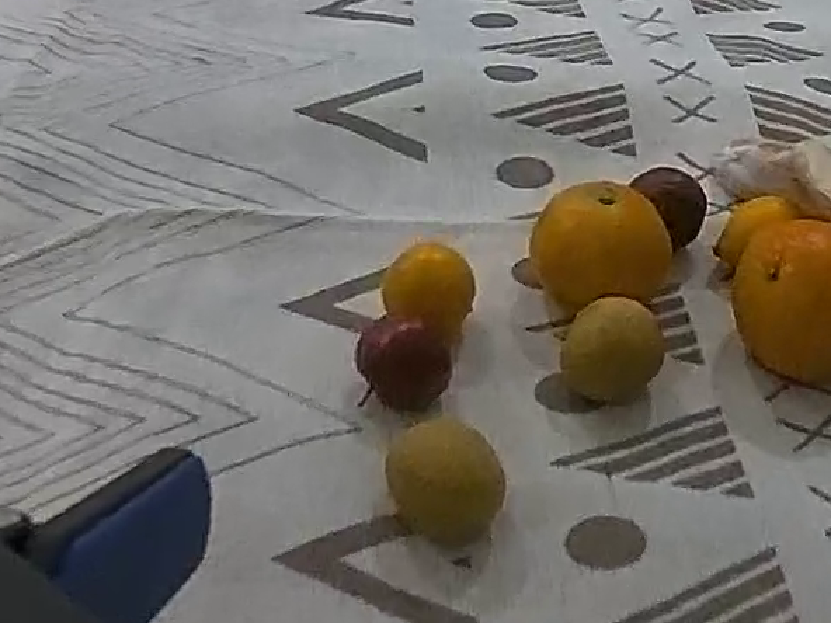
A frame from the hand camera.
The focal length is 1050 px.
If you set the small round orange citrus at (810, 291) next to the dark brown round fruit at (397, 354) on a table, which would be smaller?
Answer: The dark brown round fruit.
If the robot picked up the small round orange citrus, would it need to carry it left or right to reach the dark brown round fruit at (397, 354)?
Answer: Left.
